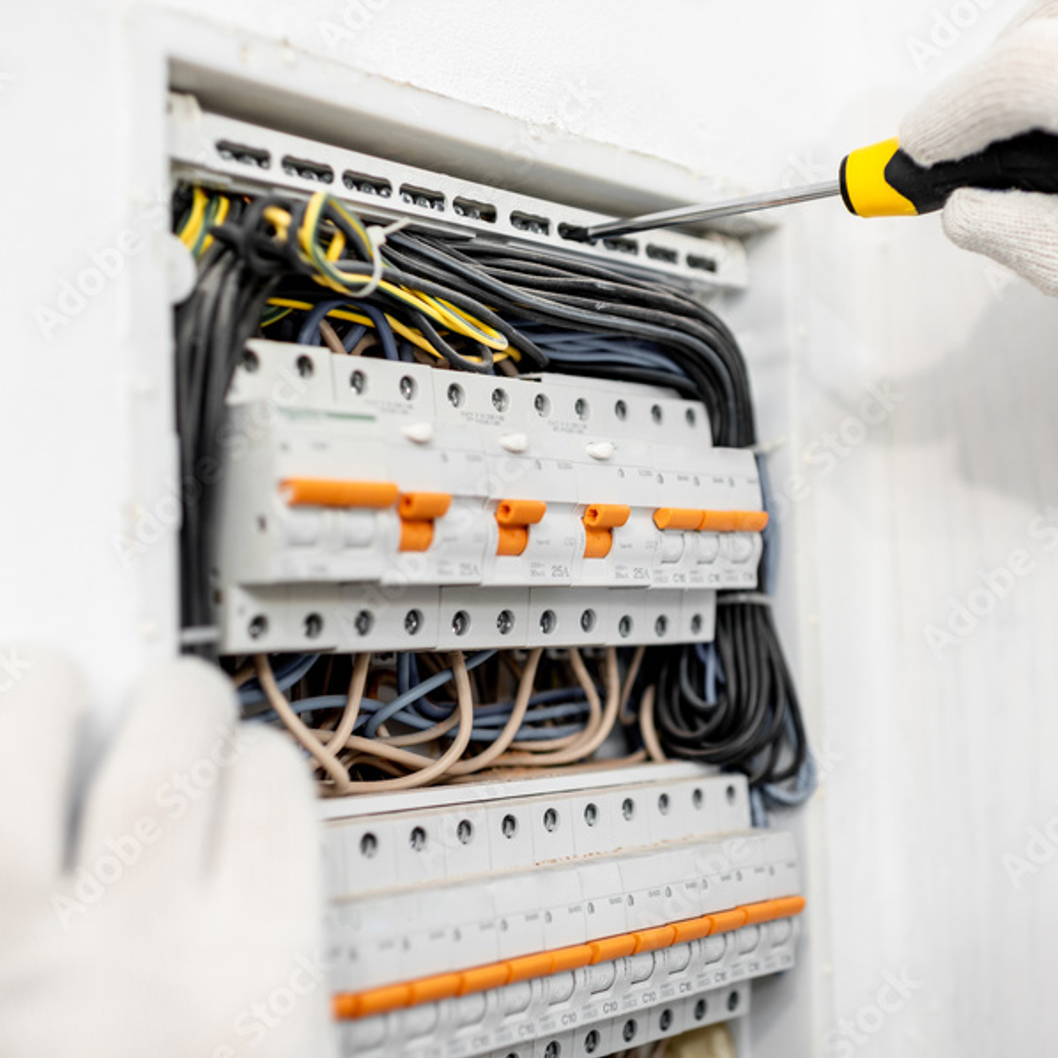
In camera coordinates, the metal screwdriver shaft has a depth of 50.9cm.
From where the picture was taken, the white breaker housing at column 466, row 473 is about 44.3cm away.
Looking through the camera, the yellow wire at column 391, row 289 is about 45.1cm away.
The screwdriver has a depth from the camera of 48.1cm.
The range from the camera to the spot at pixel column 257, row 936 is 36.5cm.
The spot at pixel column 1037, row 775 appears at a camera distance of 54.7cm.
